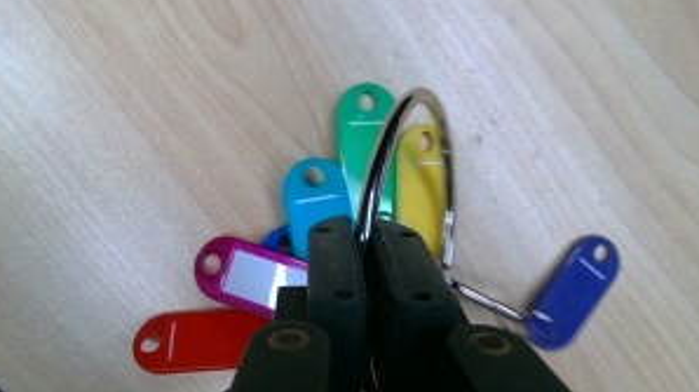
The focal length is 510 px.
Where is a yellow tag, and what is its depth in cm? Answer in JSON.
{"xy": [421, 196], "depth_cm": 17.3}
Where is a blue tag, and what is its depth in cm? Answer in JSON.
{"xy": [582, 278], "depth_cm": 18.9}
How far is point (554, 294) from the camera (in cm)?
18.9
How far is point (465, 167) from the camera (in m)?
0.179
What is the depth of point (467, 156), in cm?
17.9
